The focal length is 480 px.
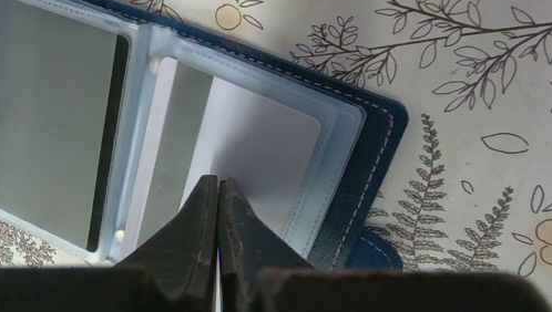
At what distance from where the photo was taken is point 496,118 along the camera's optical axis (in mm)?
128

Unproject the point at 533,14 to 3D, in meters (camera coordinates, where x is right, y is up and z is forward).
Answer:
(0.060, 0.033, 0.117)

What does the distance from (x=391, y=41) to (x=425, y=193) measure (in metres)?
0.04

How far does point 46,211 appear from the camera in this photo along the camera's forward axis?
182 mm

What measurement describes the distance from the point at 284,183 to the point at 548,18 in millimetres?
78

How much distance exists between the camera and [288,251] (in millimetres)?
90

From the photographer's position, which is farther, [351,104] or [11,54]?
[11,54]

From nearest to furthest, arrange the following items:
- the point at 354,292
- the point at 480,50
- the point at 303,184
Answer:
1. the point at 354,292
2. the point at 480,50
3. the point at 303,184

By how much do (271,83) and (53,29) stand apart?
0.08 m

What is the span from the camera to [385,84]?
13.4 centimetres

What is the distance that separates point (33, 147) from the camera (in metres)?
0.17

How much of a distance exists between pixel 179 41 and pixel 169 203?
55mm

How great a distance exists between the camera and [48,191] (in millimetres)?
178

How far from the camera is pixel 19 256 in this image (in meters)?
0.22

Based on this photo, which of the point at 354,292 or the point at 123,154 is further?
the point at 123,154

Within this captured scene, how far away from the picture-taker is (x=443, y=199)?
0.459ft

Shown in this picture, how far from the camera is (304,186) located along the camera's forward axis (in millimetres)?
144

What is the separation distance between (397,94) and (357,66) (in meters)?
0.01

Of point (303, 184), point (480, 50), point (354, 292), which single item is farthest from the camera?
point (303, 184)

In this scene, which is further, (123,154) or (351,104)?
(123,154)

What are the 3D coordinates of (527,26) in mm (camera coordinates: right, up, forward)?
(59, 31, 118)

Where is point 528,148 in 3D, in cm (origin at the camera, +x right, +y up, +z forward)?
(6.3, 0.2, 12.8)
